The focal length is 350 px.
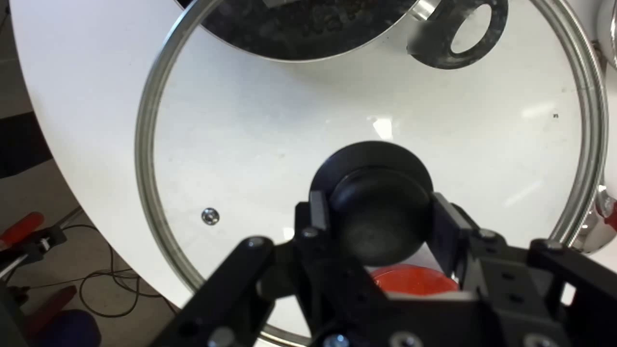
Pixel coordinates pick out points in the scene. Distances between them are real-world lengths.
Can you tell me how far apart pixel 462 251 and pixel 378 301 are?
2.43 inches

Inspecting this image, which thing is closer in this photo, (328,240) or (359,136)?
(328,240)

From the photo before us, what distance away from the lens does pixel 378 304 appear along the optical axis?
3.37 inches

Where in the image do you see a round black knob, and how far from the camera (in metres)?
(379, 226), 0.152 metres

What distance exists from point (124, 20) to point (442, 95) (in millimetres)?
363

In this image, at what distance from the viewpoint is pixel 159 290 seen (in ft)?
1.614

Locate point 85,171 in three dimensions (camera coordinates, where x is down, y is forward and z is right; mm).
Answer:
(-4, 421, -266)

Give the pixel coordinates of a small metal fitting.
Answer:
[210, 217]

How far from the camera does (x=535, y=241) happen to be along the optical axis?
12.2 cm

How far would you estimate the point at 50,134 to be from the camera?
1.320 feet

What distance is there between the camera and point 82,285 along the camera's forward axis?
1.391 m

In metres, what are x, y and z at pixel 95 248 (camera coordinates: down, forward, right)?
(0.282, 1.347, -0.814)

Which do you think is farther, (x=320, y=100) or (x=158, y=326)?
(x=158, y=326)

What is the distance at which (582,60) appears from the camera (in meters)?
0.189

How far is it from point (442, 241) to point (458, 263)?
0.014 m

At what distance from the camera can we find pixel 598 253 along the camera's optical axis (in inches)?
19.09

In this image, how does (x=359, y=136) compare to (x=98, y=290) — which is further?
(x=98, y=290)

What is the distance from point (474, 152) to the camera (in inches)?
17.66

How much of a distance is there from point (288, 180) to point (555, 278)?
0.348 metres
